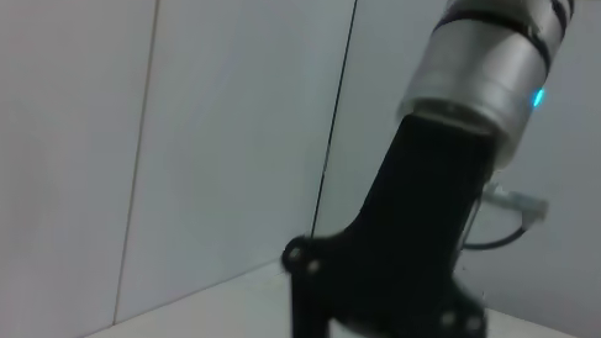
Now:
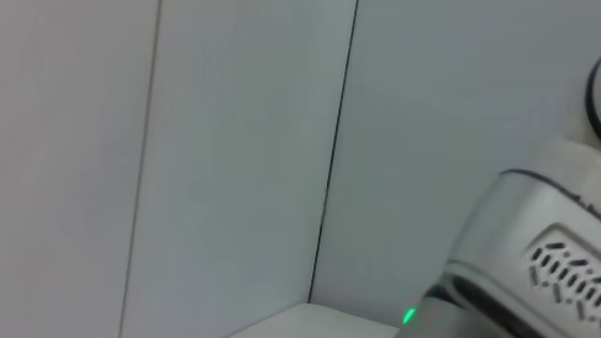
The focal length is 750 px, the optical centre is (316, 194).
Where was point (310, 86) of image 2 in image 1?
[315, 37]
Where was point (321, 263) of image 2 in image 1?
[321, 215]
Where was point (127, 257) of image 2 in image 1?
[129, 195]
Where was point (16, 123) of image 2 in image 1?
[22, 54]
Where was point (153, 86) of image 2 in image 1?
[158, 26]
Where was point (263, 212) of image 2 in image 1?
[264, 161]
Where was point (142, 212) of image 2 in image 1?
[145, 152]
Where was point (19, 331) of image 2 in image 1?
[22, 259]
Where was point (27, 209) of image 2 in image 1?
[32, 140]
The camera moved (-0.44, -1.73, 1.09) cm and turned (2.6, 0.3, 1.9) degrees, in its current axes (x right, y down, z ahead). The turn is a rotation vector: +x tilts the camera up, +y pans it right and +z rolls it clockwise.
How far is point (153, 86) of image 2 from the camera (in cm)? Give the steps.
Match in image 1: (158, 26)
Lens distortion: small
With the camera's turn undone = (158, 26) rotated by (-2.6, -0.3, -1.9) degrees = (150, 67)
Shift in y = 67 - 86 = -19 px
Pixels from centre = 67 - 194 = -127 px
Depth = (focal length * move down - pixels from centre * move ahead) / shift = (750 * (-1.73) - (-127) * 1.09) / (-19) = (-1297.5 - (-138.43)) / (-19) = -1159.07 / (-19) = 61.0 cm
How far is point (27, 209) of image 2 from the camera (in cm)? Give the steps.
Match in image 1: (32, 140)
Lens distortion: small
With the camera's turn undone = (32, 140) rotated by (-2.6, -0.3, -1.9) degrees = (27, 184)
Shift in y = 184 - 209 = -25 px
Pixels from centre = 184 - 194 = -10 px
Depth = (focal length * move down - pixels from centre * move ahead) / shift = (750 * (-1.73) - (-10) * 1.09) / (-25) = (-1297.5 - (-10.9)) / (-25) = -1286.6 / (-25) = 51.5 cm
